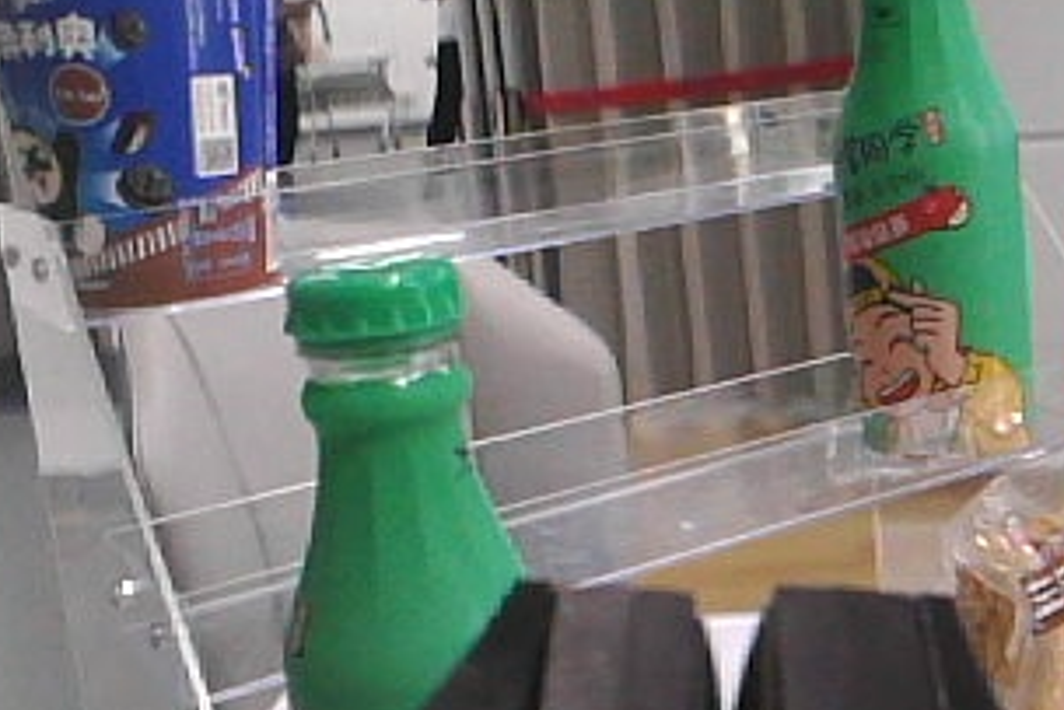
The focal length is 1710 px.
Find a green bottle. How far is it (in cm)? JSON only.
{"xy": [407, 557], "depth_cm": 41.5}
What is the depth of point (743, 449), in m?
0.541
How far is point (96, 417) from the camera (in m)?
0.496
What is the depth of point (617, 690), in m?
0.099
